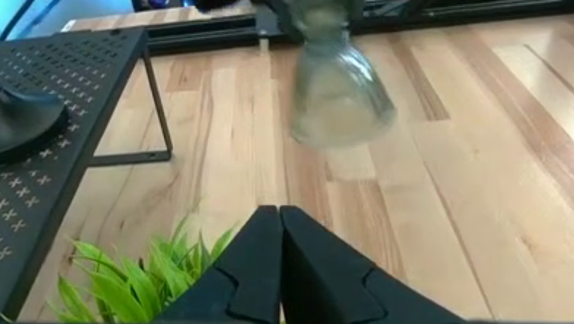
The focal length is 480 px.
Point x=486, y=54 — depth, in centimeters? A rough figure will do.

About 61 cm.

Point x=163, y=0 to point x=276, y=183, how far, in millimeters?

About 2228 mm.

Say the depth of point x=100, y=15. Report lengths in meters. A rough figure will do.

About 2.98 m.

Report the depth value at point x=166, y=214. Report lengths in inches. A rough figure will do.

About 16 in.

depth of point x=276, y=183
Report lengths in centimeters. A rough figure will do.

About 44 cm.

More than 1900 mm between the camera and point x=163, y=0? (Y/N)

Y.

